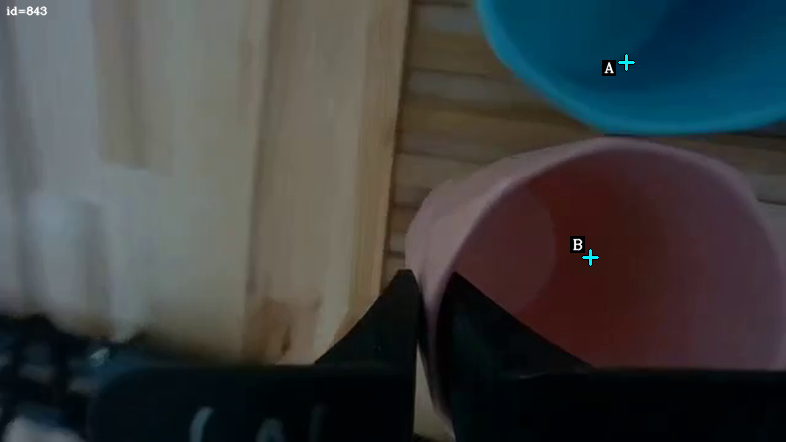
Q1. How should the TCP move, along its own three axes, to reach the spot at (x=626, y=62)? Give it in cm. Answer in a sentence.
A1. Seen from the gripper's frame, the fingertips reach the spot at (x=626, y=62) by moving 8.1 centimetres right, 6.3 centimetres up and 7.1 centimetres forward.

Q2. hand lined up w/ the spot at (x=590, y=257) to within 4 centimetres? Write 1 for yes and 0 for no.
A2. 0

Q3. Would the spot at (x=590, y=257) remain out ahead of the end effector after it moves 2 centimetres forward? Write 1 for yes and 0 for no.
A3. 1

